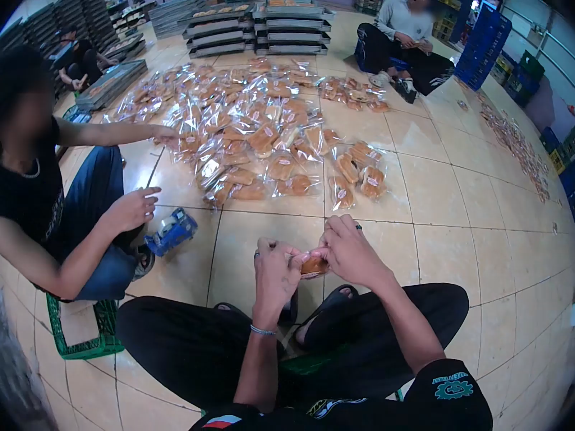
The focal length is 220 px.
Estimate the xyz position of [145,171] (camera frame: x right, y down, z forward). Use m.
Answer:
(-0.712, -0.216, 0.926)

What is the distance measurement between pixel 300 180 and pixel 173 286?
2.076ft

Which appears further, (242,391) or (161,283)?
(161,283)

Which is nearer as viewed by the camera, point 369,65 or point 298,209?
point 298,209

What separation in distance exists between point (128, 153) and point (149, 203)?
31.61 inches

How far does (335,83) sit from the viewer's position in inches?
46.77

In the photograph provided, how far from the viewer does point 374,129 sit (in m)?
1.068

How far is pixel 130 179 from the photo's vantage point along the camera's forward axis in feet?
2.912

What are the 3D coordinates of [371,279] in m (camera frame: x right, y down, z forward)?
(0.143, 0.109, 0.346)

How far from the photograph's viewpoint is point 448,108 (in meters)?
1.291

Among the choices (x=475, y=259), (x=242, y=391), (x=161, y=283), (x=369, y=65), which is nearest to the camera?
(x=242, y=391)

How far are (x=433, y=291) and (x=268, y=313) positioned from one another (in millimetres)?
355

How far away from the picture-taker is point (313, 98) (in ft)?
3.662

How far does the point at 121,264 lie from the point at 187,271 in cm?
34.0

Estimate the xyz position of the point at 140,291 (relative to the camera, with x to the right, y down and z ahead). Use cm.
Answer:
(-53.4, 27.7, 63.8)

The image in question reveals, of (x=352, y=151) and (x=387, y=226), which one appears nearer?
(x=387, y=226)

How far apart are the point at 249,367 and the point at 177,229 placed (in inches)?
21.69

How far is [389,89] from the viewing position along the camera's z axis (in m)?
1.243

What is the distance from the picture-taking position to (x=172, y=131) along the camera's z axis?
79.5 cm

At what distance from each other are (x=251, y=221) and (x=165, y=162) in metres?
0.531

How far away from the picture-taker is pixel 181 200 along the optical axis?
0.838 m

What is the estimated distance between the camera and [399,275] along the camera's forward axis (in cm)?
75.4

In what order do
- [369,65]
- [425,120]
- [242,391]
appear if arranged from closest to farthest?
[242,391] → [425,120] → [369,65]
